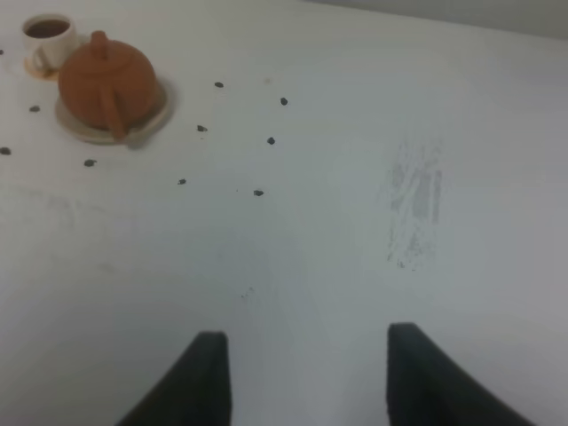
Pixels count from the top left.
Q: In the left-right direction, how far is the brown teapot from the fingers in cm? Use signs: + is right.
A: -14.6
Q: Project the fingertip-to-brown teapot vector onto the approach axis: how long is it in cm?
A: 39.0
